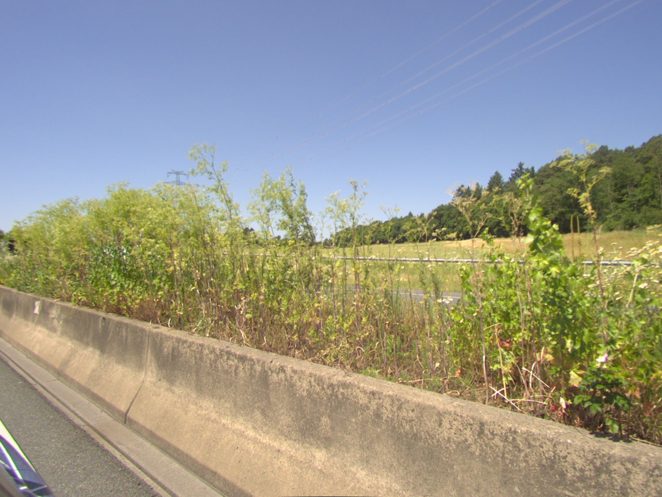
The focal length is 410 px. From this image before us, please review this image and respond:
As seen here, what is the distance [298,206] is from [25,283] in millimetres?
6485

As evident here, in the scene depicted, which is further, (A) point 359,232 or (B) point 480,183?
(A) point 359,232

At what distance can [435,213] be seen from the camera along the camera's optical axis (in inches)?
90.2

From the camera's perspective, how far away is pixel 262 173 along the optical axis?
4.38 meters

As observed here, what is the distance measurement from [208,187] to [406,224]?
2.61 meters

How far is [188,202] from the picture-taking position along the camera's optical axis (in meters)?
3.97

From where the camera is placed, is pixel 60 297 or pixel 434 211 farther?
pixel 60 297

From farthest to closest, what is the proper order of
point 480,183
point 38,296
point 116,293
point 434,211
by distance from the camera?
point 38,296, point 116,293, point 434,211, point 480,183

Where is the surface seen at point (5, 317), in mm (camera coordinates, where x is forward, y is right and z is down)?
(8219, -6457, 1338)

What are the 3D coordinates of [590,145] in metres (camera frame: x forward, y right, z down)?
(1.92, 1.21, -0.47)

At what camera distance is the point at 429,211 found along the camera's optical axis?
2255 mm

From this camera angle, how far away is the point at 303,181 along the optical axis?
14.8 feet

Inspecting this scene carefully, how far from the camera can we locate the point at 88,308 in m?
5.24

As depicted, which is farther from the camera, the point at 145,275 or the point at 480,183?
the point at 145,275

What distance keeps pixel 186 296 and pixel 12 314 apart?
5771mm

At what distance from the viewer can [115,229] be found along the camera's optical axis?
18.4 ft

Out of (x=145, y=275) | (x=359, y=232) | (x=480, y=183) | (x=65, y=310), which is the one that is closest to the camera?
(x=480, y=183)

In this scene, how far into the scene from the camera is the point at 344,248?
10.6ft

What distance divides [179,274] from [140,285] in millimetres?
741

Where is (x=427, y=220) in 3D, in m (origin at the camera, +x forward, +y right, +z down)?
(2.35, 0.55, -0.15)

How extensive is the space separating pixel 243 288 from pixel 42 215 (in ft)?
20.8

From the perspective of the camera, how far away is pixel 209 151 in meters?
3.92

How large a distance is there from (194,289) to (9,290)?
250 inches
